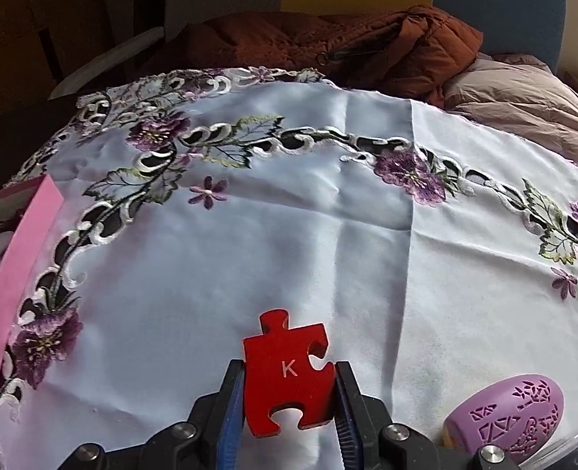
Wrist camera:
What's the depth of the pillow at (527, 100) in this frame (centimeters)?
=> The camera is separated from the pillow at (527, 100) by 38.7 centimetres.
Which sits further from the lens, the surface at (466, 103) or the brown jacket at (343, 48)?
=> Of the brown jacket at (343, 48) and the surface at (466, 103), the one with the larger depth is the brown jacket at (343, 48).
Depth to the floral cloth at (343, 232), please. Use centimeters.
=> The floral cloth at (343, 232) is at a depth of 19.4 centimetres.
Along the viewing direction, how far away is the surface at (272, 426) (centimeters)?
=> Looking through the camera, the surface at (272, 426) is about 9.6 centimetres away.
